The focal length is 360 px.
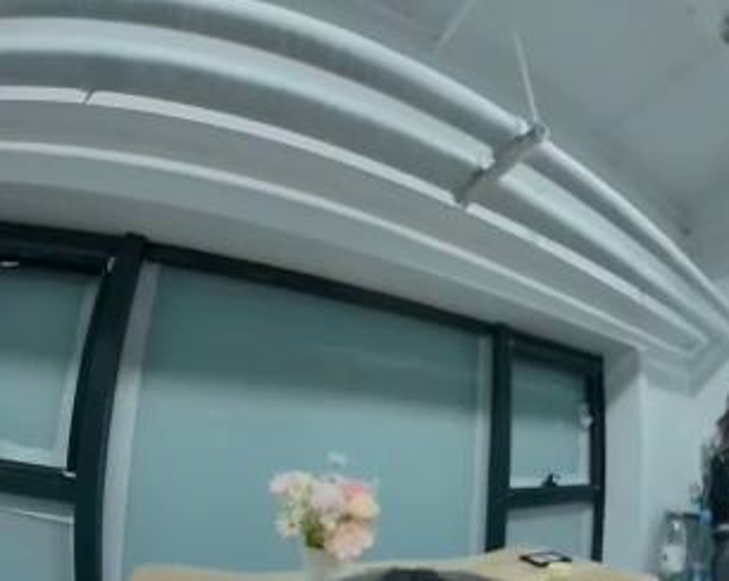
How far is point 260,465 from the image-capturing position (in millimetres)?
1262

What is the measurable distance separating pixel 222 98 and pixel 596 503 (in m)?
2.770

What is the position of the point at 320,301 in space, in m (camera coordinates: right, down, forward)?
(-0.194, 0.044, 1.623)

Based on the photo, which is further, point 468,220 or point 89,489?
point 468,220

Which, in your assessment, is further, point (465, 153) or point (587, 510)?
point (587, 510)

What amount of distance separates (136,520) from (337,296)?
1203 millimetres

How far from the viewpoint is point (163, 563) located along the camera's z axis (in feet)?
3.263

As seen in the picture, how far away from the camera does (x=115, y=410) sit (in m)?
1.155

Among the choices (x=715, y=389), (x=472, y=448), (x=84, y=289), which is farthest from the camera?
(x=715, y=389)

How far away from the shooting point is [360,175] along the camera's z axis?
1.354m

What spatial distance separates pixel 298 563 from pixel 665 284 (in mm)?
2349

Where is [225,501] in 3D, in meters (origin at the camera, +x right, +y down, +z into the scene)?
(-0.550, 0.759, 1.164)

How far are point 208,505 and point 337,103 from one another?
4.678 feet

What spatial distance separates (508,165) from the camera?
114.2cm

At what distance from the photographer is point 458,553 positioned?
1365 millimetres

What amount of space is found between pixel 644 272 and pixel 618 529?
159.0 centimetres

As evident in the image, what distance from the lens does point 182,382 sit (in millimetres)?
1291

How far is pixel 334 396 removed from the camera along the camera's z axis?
147.5 centimetres

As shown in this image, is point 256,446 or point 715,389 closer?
point 256,446

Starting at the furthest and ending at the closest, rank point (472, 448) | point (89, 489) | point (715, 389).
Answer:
point (715, 389) → point (472, 448) → point (89, 489)

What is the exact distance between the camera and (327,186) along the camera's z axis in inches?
54.94

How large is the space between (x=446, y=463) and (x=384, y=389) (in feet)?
1.559

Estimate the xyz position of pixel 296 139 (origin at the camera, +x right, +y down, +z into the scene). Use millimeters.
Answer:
(-233, -525, 1274)
